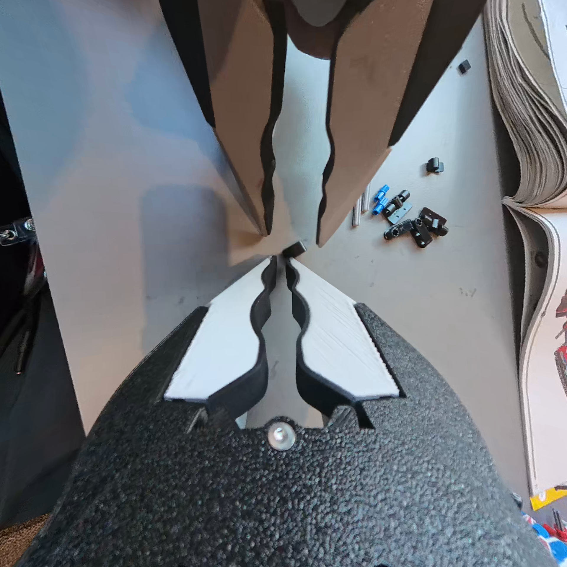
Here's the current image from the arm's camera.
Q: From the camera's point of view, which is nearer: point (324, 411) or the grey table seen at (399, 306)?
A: Point (324, 411)
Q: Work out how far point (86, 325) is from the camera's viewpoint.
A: About 5.0 inches
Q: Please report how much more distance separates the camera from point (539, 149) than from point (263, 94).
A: About 3.8 inches
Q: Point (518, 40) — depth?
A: About 7.7 inches
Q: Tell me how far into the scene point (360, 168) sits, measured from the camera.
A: About 3.9 inches
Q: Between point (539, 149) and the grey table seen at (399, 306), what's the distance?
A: About 6.5 inches
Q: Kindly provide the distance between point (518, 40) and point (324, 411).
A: About 12.8 inches
